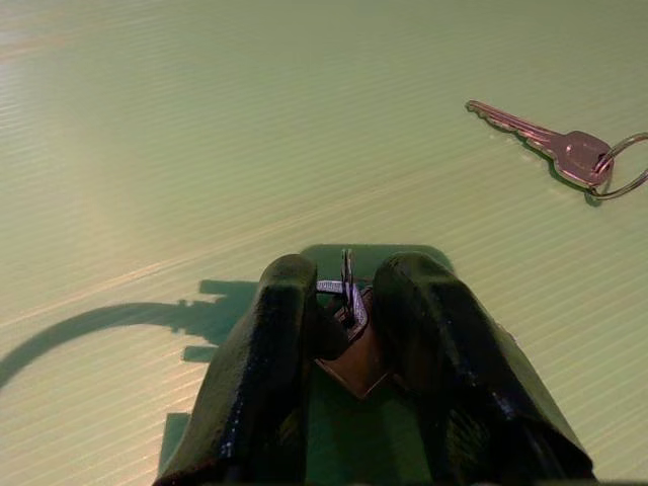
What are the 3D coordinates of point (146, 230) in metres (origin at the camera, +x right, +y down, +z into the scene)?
(-0.052, -0.004, 0.118)

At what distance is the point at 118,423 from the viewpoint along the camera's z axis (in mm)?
95

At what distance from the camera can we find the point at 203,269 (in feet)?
0.370

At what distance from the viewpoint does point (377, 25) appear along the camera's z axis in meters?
0.162

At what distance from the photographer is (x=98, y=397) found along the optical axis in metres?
0.097

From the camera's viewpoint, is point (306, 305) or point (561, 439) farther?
point (306, 305)

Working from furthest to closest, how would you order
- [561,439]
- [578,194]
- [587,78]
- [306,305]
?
[587,78] → [578,194] → [306,305] → [561,439]

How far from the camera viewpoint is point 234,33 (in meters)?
0.156

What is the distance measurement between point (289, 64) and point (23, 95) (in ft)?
0.300

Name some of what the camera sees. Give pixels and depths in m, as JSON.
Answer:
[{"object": "small key", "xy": [350, 339], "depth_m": 0.104}]

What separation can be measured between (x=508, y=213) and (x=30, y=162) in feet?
0.492

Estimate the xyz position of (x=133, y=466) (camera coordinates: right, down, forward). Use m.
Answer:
(-0.043, 0.050, 0.091)

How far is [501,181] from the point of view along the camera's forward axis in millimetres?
133

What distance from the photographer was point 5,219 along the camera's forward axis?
117 mm

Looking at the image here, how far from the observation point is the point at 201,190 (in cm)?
12.4

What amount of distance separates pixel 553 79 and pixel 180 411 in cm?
16.9

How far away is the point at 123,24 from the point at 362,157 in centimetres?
10.9

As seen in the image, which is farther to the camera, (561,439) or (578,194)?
(578,194)
